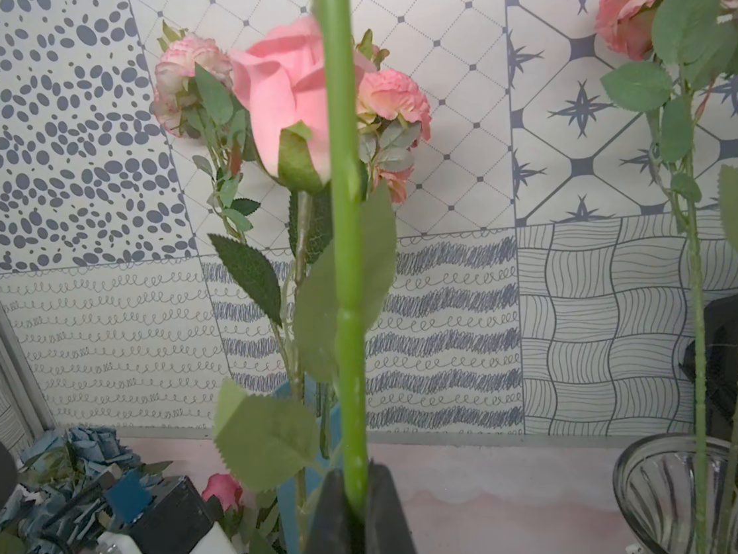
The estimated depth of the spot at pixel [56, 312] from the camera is 0.685 m.
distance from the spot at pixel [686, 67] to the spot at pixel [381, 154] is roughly 0.205 m
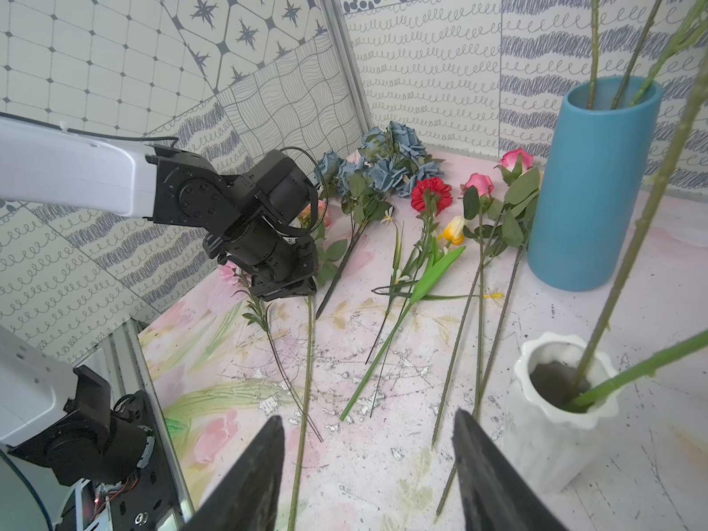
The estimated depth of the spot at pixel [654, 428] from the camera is 0.269 m.
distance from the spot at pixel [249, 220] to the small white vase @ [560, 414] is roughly 0.312 m
